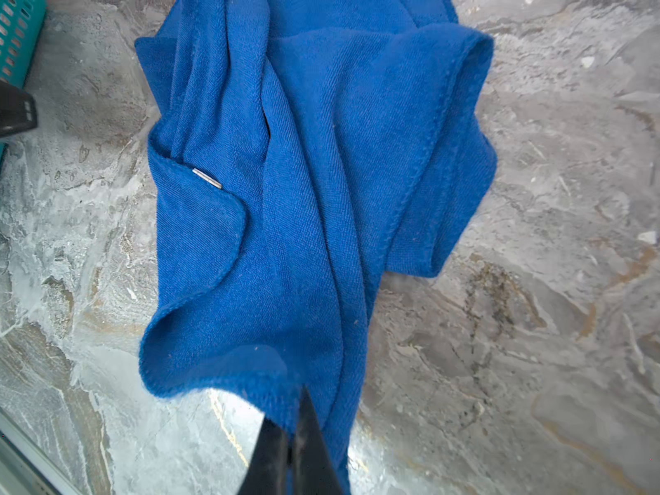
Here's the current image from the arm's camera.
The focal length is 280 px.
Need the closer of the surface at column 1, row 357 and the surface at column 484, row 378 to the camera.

the surface at column 484, row 378

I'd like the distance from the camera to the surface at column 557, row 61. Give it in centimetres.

16.3 cm

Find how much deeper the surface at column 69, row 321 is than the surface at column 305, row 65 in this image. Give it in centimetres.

2.8 cm

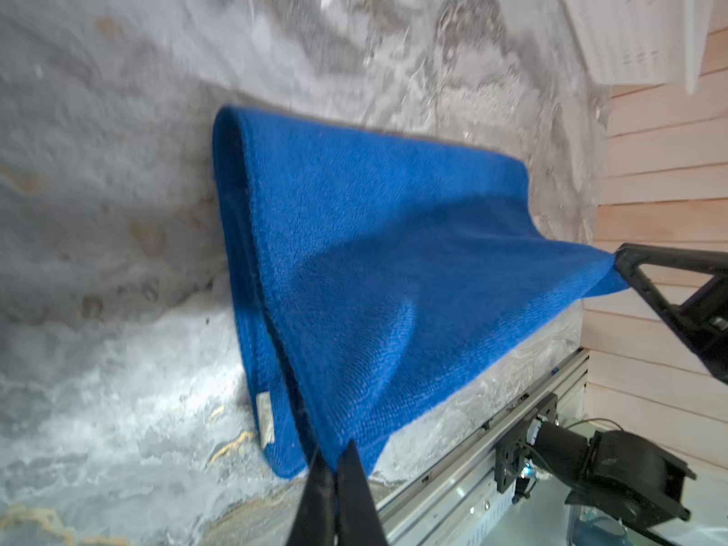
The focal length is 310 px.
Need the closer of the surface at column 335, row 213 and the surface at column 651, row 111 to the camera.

the surface at column 335, row 213

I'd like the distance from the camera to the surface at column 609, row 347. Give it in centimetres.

67.2 cm

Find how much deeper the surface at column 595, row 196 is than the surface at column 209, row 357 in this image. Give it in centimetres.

44.7 cm

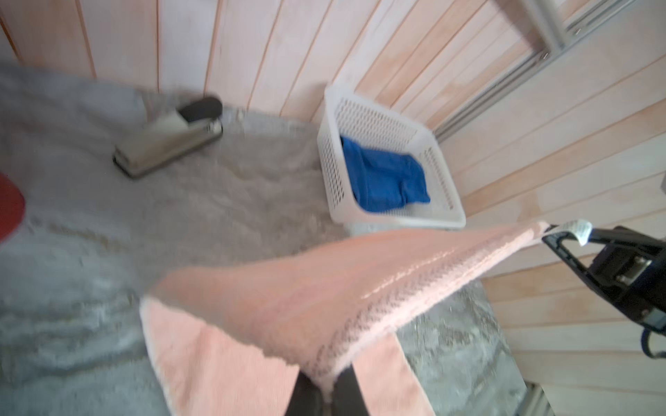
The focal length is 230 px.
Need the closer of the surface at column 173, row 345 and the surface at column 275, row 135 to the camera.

the surface at column 173, row 345

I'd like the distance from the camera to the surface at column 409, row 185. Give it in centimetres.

59.4 cm

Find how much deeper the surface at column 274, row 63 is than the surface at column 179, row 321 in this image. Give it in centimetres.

12.6 cm

